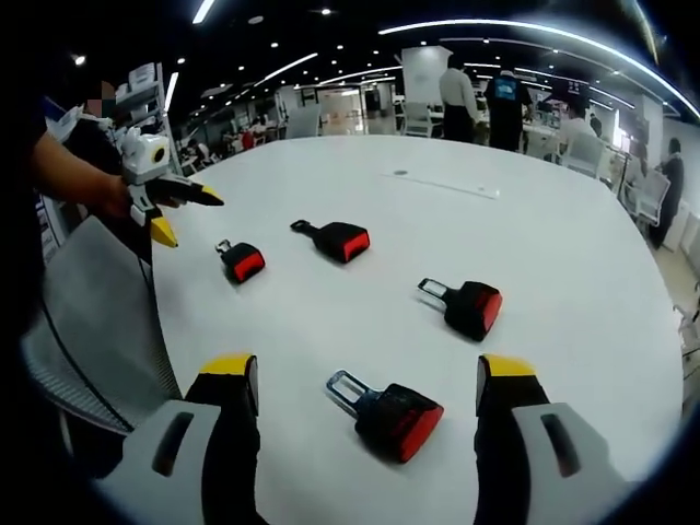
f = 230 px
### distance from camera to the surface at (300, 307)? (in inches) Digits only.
9.9

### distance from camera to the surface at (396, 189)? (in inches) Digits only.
19.8

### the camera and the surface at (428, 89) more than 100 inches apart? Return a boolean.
true

